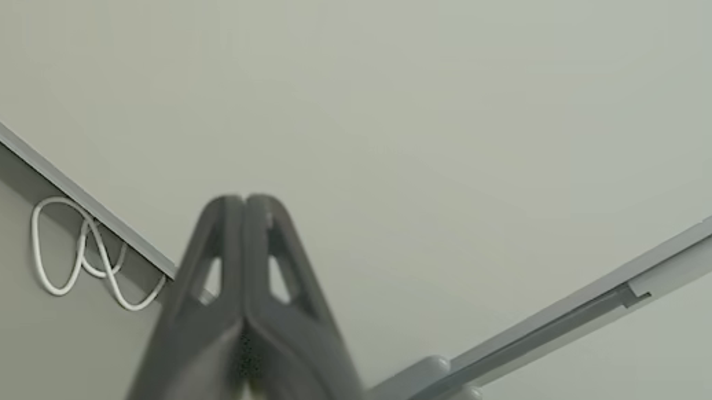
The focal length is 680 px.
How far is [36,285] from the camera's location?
74.1cm

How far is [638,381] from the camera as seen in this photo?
1003 mm

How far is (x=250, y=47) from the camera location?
0.702 meters

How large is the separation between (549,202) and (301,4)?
0.379m

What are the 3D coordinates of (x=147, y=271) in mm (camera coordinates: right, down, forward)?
(-294, 102, 927)

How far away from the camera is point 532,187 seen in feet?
2.689

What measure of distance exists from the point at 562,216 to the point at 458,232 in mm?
123

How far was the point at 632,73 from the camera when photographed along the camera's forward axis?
2.454 ft

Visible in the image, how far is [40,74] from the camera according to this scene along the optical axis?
702mm

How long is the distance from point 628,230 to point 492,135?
0.729ft

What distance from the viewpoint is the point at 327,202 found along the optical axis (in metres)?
0.817

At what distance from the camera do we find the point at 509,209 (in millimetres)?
835

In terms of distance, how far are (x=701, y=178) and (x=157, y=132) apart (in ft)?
2.062

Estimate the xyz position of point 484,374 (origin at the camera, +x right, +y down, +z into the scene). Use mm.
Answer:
(177, 244, 986)

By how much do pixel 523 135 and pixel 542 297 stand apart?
0.803 ft

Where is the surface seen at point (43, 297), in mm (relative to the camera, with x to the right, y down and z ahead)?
(-361, 114, 742)

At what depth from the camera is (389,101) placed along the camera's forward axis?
0.747 metres

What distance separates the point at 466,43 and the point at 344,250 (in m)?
0.298
